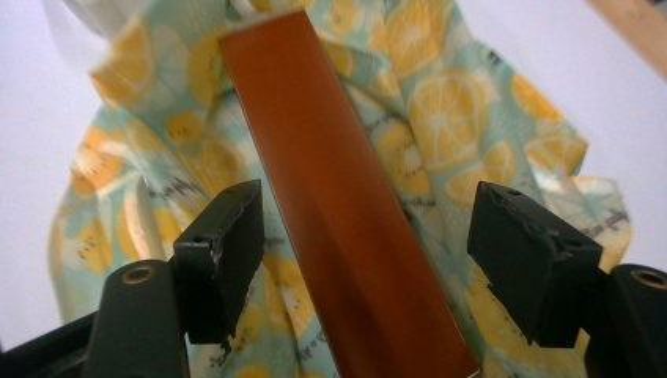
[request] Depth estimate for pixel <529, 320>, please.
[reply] 7.4 centimeters.
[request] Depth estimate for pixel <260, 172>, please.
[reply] 20.6 centimeters.
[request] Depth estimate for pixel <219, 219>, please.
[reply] 7.8 centimeters.
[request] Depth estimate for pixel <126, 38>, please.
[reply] 14.2 centimeters.
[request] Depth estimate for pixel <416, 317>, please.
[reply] 12.9 centimeters.
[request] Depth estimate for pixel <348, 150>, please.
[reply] 15.3 centimeters.
